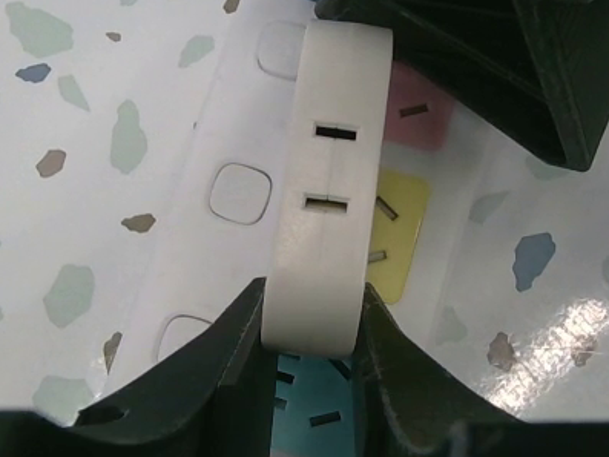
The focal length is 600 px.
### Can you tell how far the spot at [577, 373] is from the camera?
17.5 cm

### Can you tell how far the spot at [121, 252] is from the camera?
19.1 cm

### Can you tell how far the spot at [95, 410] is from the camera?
7.7 cm

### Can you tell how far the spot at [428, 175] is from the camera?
17.9 cm

